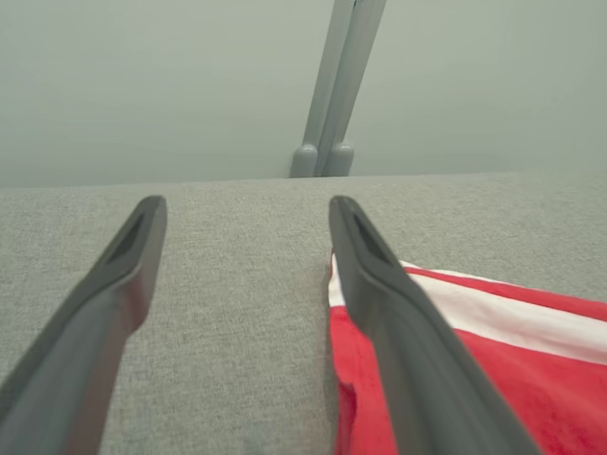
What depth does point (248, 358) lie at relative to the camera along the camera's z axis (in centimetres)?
20.3

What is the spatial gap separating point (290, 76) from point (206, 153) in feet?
0.546

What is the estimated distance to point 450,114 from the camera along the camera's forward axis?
28.24 inches

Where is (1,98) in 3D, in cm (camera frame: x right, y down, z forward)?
(-37.7, -16.0, 44.2)

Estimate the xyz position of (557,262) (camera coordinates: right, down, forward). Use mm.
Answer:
(176, 23, 324)

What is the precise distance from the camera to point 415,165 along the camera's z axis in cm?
76.8

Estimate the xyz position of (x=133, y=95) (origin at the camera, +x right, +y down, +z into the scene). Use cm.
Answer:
(-22.4, -17.5, 50.2)

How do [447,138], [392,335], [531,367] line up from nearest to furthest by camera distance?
1. [392,335]
2. [531,367]
3. [447,138]

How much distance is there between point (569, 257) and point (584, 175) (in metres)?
0.196

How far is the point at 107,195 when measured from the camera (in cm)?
28.1

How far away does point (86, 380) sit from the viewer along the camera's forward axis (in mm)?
61

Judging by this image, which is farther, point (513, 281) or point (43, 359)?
point (513, 281)

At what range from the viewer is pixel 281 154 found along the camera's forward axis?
25.71 inches

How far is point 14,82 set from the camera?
0.437 m

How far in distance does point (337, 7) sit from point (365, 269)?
0.537 m

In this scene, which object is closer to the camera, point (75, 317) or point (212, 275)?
point (75, 317)

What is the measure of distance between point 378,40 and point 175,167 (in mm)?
348

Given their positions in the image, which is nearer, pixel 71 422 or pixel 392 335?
pixel 71 422

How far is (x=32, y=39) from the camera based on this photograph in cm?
41.5

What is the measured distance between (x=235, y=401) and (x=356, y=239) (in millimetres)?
126

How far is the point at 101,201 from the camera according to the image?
0.274 meters

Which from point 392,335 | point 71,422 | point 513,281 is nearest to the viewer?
point 71,422

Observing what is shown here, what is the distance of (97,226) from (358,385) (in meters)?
0.182
